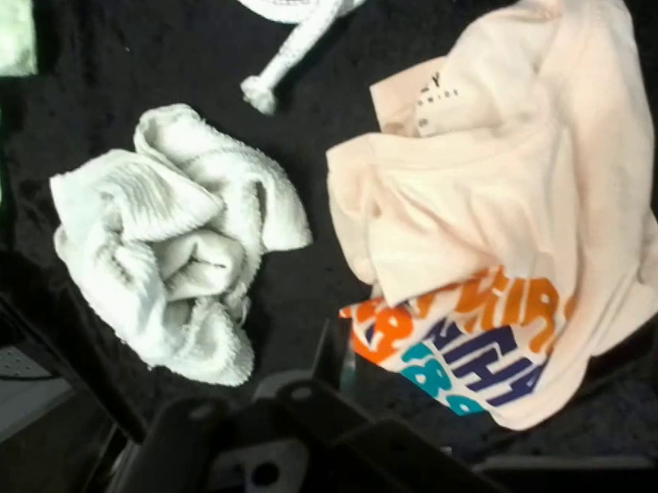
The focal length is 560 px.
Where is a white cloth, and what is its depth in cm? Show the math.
Location: (169, 232)
Edges: (98, 315), (288, 181)
Size in pixels = sqrt((288 - 98)^2 + (315 - 181)^2) = 232 px
True size ≈ 14.4 cm
Depth = focal length * true size / size in pixels = 560 * 14.4 / 232 = 34.8 cm
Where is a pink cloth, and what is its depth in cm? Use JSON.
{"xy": [497, 180], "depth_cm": 28.0}
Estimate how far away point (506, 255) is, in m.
0.28
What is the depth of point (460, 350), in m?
0.30
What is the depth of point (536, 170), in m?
0.28
